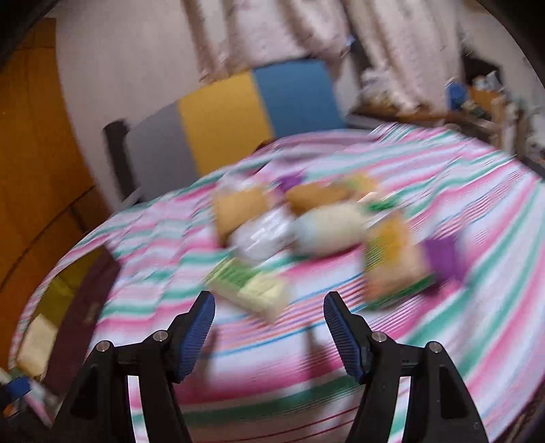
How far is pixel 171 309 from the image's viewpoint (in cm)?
19.1

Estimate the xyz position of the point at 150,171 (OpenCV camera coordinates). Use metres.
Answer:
(-0.602, -0.344, 0.919)

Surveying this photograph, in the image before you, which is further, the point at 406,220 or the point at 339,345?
the point at 406,220

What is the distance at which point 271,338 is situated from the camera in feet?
0.477

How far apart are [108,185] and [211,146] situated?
0.936 m

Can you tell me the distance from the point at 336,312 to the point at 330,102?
1.035 m

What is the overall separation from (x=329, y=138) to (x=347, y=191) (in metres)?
0.314

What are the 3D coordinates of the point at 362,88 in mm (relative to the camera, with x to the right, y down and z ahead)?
(595, -936, 955)

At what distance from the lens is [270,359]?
13.2 cm

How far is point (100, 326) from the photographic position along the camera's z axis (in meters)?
0.191

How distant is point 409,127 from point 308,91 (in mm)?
519

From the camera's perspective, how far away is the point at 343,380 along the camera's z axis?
10.4 cm

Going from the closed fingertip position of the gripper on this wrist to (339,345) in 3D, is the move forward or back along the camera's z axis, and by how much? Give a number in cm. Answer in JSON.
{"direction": "back", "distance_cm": 4.5}

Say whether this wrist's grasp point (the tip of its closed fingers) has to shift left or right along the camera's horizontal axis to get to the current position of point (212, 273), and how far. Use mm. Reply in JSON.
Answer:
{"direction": "left", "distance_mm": 49}

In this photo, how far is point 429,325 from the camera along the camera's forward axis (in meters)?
0.109

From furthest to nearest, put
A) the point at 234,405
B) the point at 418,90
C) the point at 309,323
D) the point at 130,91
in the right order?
1. the point at 130,91
2. the point at 418,90
3. the point at 309,323
4. the point at 234,405

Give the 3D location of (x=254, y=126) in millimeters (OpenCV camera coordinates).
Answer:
(-59, -507, 850)

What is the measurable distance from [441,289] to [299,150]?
41.6cm

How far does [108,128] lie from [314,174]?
4.158 feet

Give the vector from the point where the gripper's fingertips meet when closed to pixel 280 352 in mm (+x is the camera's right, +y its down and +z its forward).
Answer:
(8, 45, 5)

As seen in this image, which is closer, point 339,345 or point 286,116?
point 339,345

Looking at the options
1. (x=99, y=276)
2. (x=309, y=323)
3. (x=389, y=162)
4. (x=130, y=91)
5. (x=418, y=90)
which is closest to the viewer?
(x=309, y=323)

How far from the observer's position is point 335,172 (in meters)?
0.348

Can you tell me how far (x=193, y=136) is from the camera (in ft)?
2.817

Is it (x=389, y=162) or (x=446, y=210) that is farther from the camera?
(x=389, y=162)

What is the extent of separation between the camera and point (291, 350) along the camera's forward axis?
13.3cm

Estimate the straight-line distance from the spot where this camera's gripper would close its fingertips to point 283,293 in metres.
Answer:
0.030
